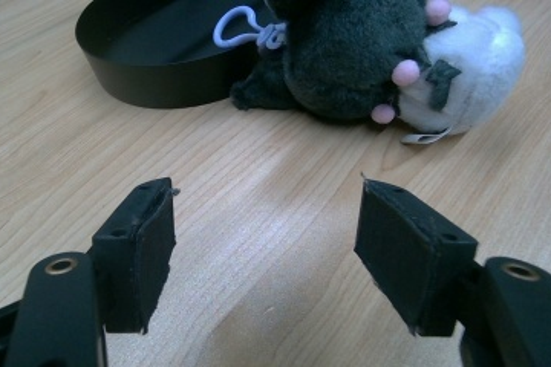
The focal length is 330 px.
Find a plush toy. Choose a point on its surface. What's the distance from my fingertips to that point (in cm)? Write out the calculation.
Where the fingertips would meet: at (262, 205), depth ≈ 11.4 cm
Plush toy: at (381, 58), depth ≈ 13.6 cm
Forward = object depth - fingertip depth = 13.6 - 11.4 = 2.2 cm
Right of the fingertips ≈ 5.1 cm
Down from the fingertips ≈ -5.9 cm
Straight-line distance = √(forward² + right² + down²) = √(2.2² + 5.1² + (-5.9)²) = 8.1 cm
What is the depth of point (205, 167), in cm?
17.5
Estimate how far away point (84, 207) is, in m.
0.17
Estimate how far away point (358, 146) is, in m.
0.17
